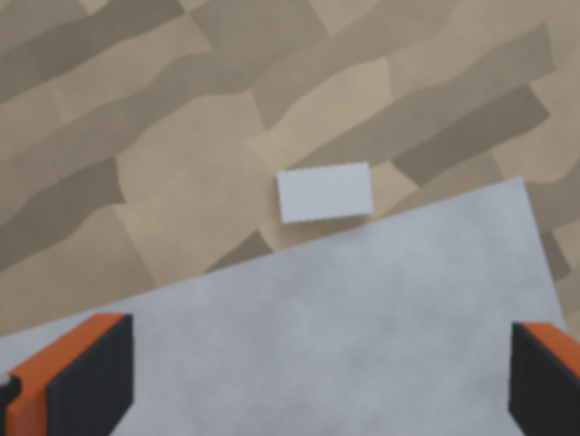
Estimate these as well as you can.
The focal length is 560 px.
| the block at 325,192 depth from viewpoint | 37.0 centimetres |
| the spot at pixel 343,195 depth (from camera) | 37.0 centimetres |
| the spot at pixel 102,195 range from camera | 39.3 centimetres |
| estimated depth of the spot at pixel 176,364 | 40.3 centimetres |
| 3D dist the spot at pixel 176,364 to the spot at pixel 343,195 | 16.7 centimetres |
| camera depth of the spot at pixel 427,286 | 39.4 centimetres |
| d(the spot at pixel 427,286, the block at 325,192) | 10.0 centimetres |
| distance from camera to the spot at pixel 571,138 | 38.1 centimetres |
